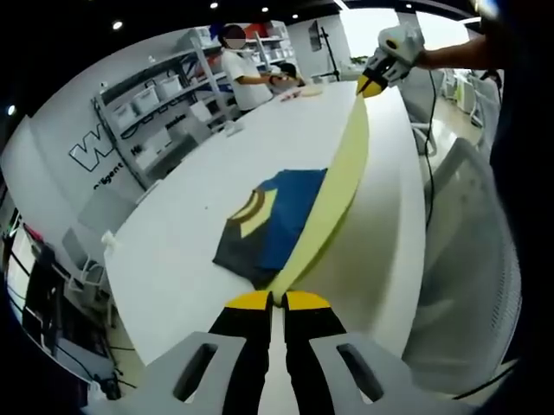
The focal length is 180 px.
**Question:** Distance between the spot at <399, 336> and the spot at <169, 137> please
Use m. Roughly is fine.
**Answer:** 2.7 m

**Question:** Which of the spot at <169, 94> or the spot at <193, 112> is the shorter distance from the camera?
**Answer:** the spot at <169, 94>

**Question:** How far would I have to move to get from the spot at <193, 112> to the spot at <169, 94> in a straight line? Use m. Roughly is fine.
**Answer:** 0.5 m

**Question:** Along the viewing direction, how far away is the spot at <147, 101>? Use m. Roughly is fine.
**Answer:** 1.4 m

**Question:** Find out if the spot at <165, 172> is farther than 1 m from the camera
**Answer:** yes

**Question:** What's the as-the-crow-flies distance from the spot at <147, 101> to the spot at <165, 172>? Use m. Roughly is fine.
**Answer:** 1.1 m

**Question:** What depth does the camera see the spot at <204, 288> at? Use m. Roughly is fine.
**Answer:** 0.3 m

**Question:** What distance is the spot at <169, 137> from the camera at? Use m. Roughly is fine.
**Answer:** 2.0 m

